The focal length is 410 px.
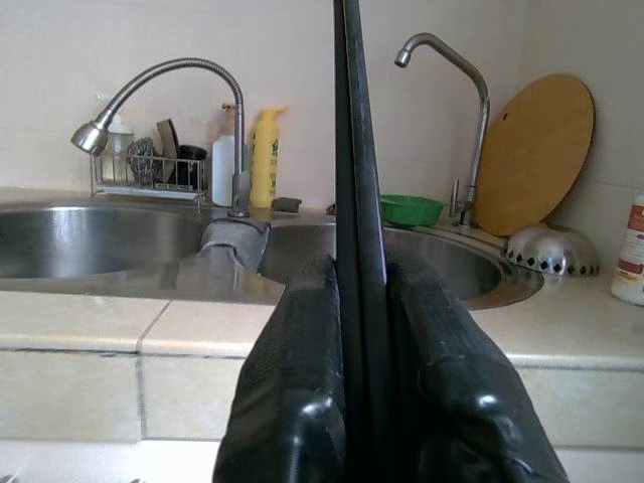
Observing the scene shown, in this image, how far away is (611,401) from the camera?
31.7cm

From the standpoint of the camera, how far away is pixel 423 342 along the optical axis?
0.198 feet

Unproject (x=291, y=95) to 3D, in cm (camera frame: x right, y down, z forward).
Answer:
(-6.0, -28.4, 81.6)

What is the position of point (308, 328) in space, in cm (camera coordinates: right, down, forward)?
(-0.2, 1.4, 6.3)

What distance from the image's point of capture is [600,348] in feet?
1.076

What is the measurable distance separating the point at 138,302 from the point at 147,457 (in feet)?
0.399

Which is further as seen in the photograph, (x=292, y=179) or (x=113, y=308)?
(x=292, y=179)

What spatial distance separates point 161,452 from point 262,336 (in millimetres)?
311

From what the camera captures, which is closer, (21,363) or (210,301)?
(21,363)

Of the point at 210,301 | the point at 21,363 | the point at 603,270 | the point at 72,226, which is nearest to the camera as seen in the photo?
the point at 21,363

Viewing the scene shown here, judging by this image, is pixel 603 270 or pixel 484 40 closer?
pixel 603 270

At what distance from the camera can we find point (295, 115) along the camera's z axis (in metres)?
0.825

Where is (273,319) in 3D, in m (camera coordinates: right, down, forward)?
(-0.008, 0.014, 0.068)

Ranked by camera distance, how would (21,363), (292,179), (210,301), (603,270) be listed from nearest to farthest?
(21,363), (210,301), (603,270), (292,179)

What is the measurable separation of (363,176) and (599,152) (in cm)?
65.2

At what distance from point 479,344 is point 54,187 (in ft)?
3.116

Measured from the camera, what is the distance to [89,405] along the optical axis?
29.6cm

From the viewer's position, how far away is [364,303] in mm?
77

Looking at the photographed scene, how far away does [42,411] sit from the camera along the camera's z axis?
29.6 cm

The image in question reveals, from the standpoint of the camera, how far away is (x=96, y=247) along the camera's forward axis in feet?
2.374

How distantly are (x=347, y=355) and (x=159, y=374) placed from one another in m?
0.261

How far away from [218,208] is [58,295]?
0.450 meters

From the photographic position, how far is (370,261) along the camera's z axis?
0.268 feet
